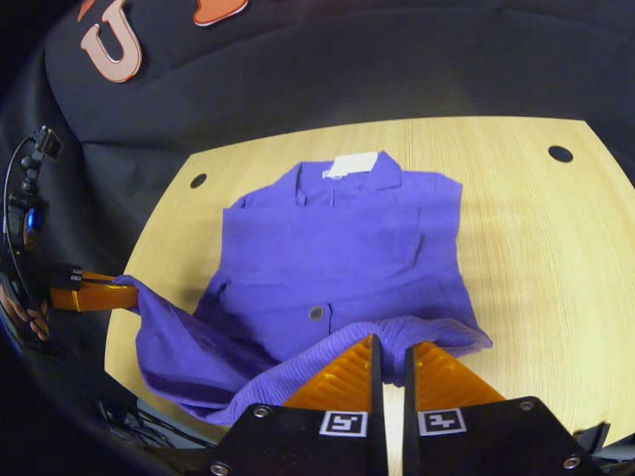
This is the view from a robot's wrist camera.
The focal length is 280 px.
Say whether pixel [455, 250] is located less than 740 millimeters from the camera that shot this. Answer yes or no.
Yes.
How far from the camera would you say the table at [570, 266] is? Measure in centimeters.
About 25.5 centimeters.
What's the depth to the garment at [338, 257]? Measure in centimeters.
About 39.0 centimeters.
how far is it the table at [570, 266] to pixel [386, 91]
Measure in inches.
About 19.3 inches.
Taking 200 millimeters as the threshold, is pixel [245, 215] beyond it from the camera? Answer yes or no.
Yes.
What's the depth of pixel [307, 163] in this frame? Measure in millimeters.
About 553 millimeters.
